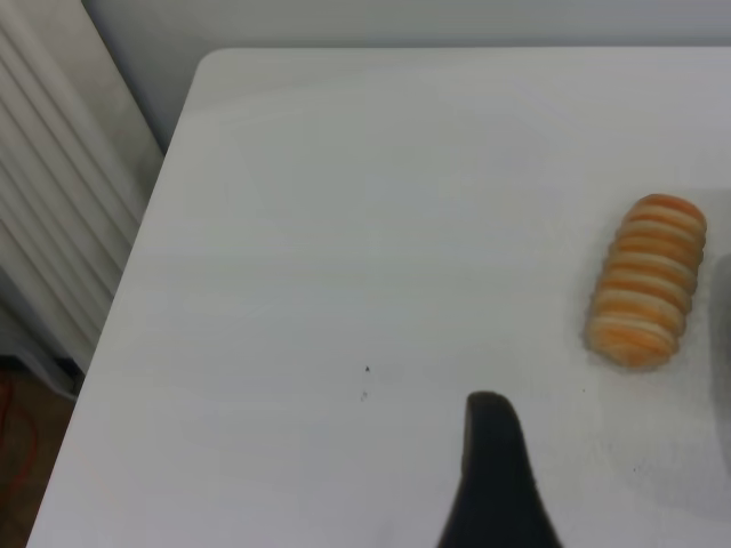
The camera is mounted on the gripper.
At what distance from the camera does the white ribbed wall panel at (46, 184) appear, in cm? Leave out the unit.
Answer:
76.1
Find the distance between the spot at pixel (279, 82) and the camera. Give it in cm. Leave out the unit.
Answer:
72.0
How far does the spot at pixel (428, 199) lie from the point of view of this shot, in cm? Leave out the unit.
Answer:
61.4
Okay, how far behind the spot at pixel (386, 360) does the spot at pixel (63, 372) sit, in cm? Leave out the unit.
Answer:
87.1
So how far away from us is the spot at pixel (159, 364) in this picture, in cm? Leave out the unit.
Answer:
54.5
